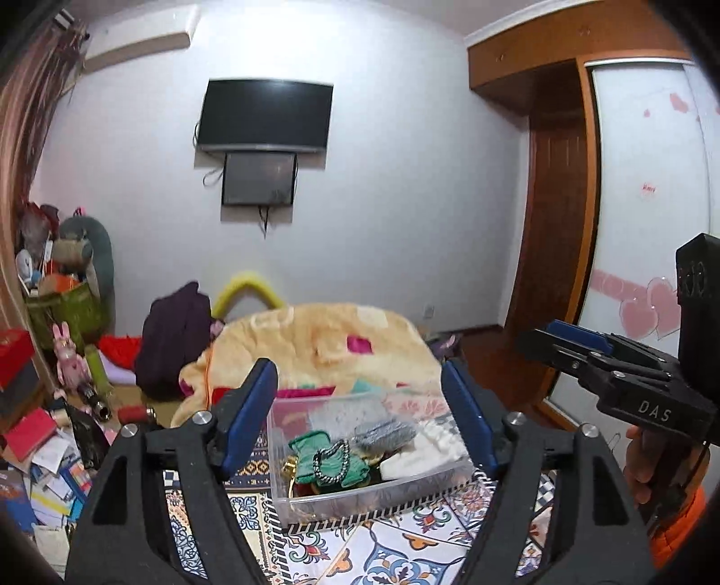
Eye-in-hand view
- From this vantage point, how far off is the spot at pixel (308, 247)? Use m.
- 1.61 m or so.
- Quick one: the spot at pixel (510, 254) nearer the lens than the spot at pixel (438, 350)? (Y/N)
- N
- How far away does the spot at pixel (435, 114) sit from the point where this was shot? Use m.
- 1.61 m.
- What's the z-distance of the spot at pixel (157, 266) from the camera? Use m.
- I'd estimate 1.30 m.
